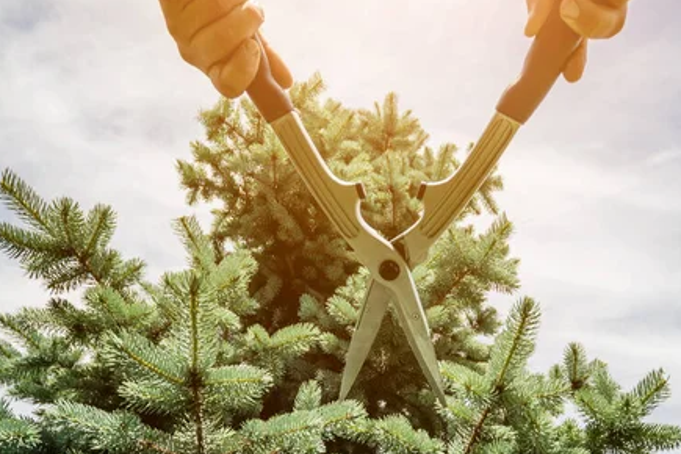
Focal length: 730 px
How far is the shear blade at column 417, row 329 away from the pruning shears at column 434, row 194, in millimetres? Roughly 126 mm.
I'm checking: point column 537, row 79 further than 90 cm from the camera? No.
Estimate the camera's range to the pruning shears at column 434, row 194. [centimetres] Roughly 68.2 cm.
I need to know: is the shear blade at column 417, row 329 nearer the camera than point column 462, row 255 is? Yes.
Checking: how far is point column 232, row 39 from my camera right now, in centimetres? Roughly 60.8 cm.
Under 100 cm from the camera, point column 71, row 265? Yes.
